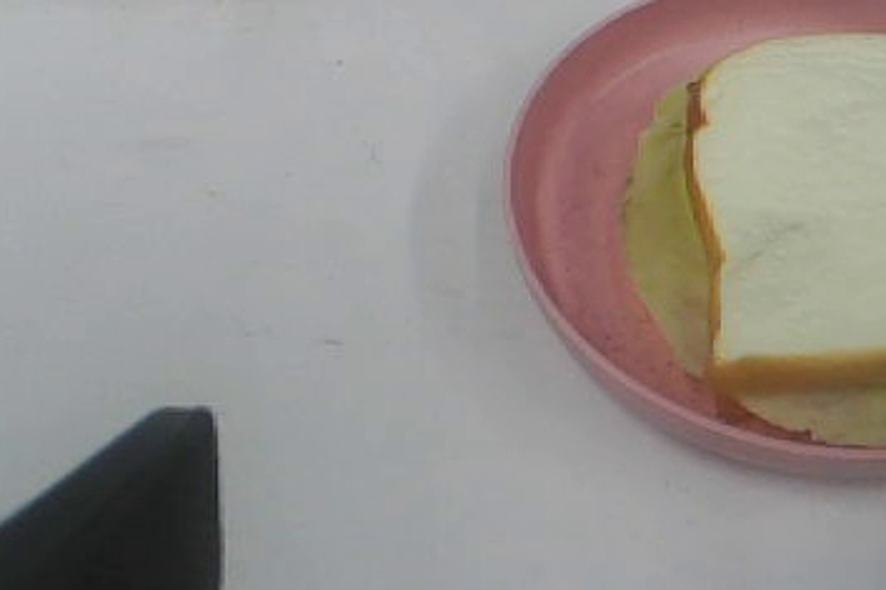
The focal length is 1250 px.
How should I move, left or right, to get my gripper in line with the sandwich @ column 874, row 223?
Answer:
Easy: right.
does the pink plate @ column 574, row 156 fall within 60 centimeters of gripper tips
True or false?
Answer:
true
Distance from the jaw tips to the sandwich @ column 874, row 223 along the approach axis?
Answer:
24.7 centimeters from the fingertips.
